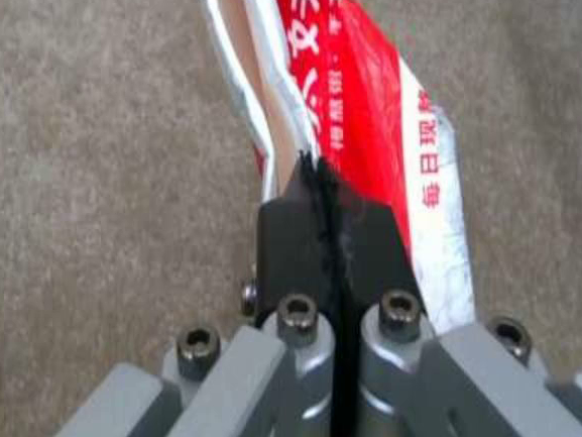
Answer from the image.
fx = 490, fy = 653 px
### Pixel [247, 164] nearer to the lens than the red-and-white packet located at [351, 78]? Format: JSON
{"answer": false}

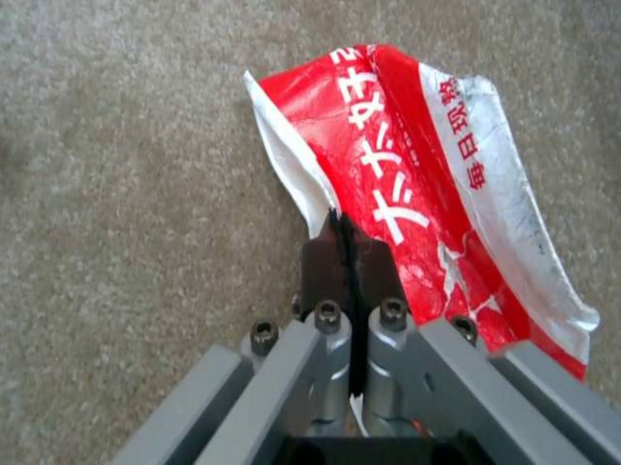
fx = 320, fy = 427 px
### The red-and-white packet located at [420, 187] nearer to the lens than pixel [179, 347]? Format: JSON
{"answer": false}

